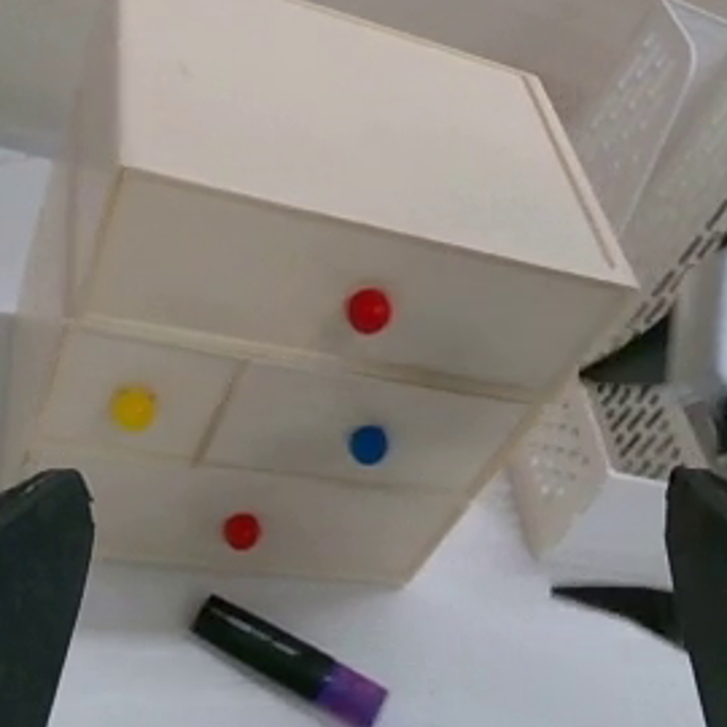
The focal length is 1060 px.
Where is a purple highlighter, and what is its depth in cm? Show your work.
Pixel: (251, 642)
Edges: (198, 611), (379, 713)
Size in the image = √((379 - 198)² + (713 - 611)²) = 208 px
Physical size ≈ 10.3 cm
Depth = focal length × physical size / size in the image = 1060 × 10.3 / 208 = 52.5 cm
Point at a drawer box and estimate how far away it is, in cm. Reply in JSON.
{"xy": [292, 421], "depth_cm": 48.1}
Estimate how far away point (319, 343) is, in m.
0.446
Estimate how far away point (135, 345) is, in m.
0.427
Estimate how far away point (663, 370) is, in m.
0.406
